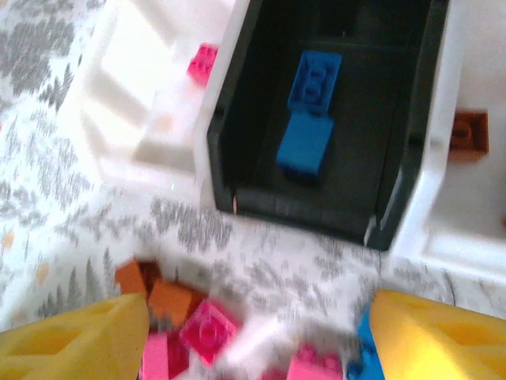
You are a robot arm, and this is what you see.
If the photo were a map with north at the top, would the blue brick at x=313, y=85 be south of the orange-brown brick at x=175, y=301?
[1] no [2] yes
1
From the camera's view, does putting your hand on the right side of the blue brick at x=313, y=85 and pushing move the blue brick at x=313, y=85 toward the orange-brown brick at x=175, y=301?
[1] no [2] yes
2
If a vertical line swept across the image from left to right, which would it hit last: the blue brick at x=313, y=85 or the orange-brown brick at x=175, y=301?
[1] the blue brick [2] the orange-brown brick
1
